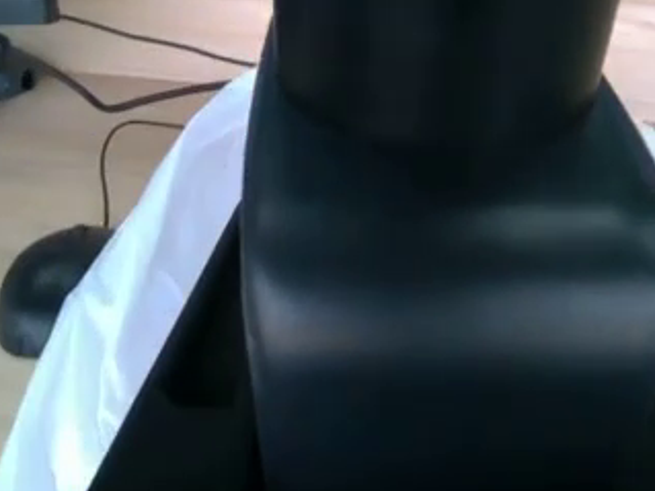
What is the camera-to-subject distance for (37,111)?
1.838ft

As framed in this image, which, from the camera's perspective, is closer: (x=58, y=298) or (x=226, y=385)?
(x=226, y=385)

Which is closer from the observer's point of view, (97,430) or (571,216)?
(571,216)

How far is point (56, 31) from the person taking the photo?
0.604 m

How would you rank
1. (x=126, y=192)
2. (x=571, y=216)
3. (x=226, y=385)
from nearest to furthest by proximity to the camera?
(x=571, y=216)
(x=226, y=385)
(x=126, y=192)

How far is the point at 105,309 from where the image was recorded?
0.797ft

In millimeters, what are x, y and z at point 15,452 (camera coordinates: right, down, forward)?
(-98, 66, 221)

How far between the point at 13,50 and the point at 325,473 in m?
0.636

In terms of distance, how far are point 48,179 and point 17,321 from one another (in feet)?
0.550

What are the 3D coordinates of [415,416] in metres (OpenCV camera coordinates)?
(0.008, 0.015, 0.059)

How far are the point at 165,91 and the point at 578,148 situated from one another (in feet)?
1.812

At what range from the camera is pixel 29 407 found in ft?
0.754

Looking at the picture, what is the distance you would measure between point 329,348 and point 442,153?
0.065ft

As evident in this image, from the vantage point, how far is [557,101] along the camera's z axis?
60 millimetres

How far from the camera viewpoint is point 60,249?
1.155 feet

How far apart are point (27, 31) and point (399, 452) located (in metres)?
0.646

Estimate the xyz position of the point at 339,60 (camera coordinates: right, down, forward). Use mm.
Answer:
(1, -16, 60)

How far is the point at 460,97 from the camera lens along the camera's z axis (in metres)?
0.057

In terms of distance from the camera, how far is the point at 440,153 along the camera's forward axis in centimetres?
6.0

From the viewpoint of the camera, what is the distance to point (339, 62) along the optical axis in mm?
60

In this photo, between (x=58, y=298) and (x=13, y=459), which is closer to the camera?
(x=13, y=459)

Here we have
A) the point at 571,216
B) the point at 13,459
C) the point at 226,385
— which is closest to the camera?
the point at 571,216
